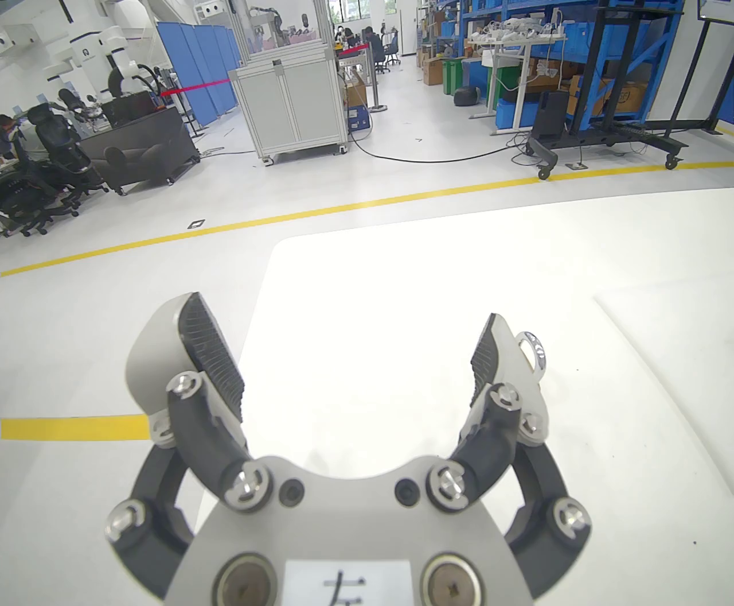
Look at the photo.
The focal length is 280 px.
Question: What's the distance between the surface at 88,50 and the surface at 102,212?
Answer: Straight line: 5.4 ft.

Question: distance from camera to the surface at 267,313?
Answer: About 1.2 ft from the camera.

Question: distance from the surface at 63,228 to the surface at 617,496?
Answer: Straight line: 14.5 ft.

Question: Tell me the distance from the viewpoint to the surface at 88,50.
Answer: Somewhere near 7.8 ft.

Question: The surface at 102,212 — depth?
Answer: Around 9.4 ft.

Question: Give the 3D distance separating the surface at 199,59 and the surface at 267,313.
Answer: Just about 24.0 ft.

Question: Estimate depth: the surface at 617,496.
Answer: I'd estimate 0.6 ft.

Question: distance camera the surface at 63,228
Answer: Depth: 9.2 ft.

